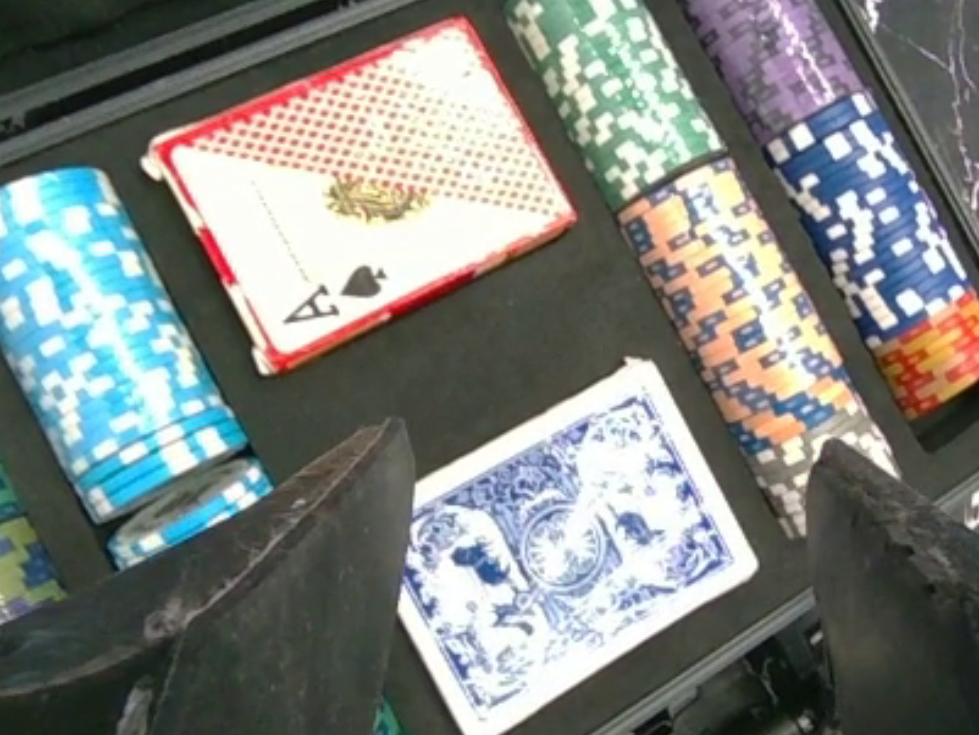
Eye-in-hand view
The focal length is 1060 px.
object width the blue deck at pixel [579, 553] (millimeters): 89
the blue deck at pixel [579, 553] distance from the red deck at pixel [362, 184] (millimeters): 111
